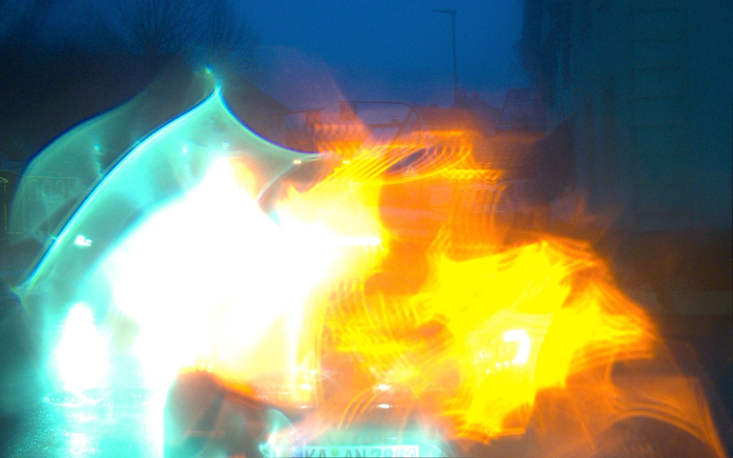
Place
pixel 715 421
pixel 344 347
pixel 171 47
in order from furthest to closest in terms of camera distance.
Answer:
pixel 171 47, pixel 715 421, pixel 344 347

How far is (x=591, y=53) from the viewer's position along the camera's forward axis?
23083 mm

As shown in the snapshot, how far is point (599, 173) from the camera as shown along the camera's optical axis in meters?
22.7

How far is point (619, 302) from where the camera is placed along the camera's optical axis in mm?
16875

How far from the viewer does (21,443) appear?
27.1 ft

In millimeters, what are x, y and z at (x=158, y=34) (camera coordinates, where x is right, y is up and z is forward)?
(-7554, 6948, 48061)

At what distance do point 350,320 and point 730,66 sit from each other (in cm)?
1287

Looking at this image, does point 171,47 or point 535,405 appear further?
point 171,47

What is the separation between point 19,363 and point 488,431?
25.8 feet

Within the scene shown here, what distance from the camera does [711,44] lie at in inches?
666

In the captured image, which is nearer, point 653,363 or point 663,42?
point 653,363

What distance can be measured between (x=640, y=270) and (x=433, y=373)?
13.2m

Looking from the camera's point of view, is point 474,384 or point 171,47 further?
point 171,47

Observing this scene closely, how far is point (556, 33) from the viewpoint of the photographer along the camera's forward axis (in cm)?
3175

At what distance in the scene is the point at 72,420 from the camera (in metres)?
9.13

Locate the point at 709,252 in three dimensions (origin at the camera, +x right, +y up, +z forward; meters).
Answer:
(3.92, -0.31, 14.88)

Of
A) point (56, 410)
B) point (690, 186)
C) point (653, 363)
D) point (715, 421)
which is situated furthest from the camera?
point (690, 186)

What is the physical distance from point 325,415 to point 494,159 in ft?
194

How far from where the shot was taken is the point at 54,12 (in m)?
28.3

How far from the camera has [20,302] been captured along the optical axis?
62.0 ft

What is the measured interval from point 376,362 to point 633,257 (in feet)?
45.4

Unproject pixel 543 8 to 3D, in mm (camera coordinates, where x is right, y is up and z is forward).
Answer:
(4481, 5336, 32600)

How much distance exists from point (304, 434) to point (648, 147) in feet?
41.7
